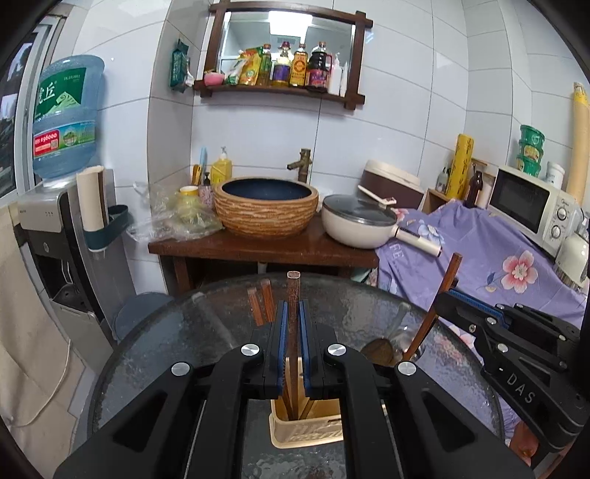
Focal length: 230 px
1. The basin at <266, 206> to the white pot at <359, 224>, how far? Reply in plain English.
Straight line: 11.8 inches.
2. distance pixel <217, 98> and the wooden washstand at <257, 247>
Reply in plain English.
Best guess: 29.1 inches.
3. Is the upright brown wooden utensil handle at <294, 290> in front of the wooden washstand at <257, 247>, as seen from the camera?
Yep.
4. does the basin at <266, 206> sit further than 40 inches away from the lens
Nope.
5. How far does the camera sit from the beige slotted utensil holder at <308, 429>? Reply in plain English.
Maybe 6.6 inches.
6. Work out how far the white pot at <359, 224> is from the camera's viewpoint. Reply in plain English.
It's 27.6 inches away.
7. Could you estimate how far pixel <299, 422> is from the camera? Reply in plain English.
Somewhere near 5.8 inches.
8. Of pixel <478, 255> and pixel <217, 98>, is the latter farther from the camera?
Yep.
